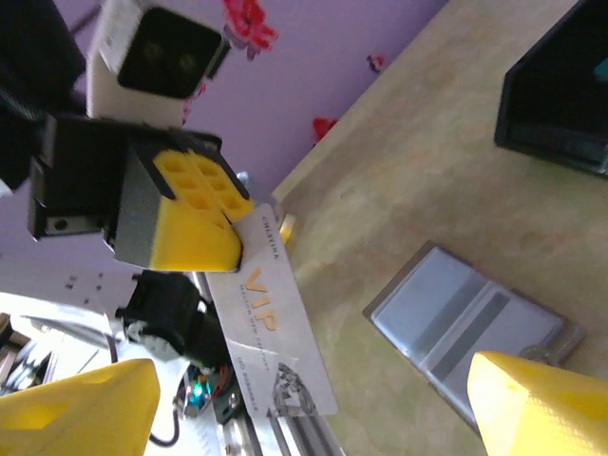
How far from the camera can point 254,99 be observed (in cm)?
70.3

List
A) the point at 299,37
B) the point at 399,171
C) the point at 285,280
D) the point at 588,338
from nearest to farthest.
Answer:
the point at 285,280, the point at 588,338, the point at 399,171, the point at 299,37

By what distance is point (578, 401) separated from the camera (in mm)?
69

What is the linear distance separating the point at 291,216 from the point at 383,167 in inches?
6.70

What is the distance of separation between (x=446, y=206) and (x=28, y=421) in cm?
39.0

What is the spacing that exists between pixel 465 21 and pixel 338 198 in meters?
0.37

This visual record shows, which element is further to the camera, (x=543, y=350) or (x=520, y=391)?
(x=543, y=350)

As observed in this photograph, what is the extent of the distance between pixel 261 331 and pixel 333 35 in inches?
27.55

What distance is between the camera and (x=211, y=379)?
0.47 meters

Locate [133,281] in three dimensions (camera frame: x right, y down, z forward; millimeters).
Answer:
(-195, 60, 414)

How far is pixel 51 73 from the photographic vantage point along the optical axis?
0.677 feet

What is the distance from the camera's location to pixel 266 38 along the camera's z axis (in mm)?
672

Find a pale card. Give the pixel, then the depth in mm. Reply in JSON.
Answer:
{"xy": [271, 332], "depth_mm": 154}

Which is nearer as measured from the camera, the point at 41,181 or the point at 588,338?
the point at 41,181

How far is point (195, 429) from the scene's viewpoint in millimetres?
451

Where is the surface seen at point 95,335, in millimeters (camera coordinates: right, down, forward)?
(-370, 187, 642)

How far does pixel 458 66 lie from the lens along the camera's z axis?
0.54 meters

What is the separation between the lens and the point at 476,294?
307mm
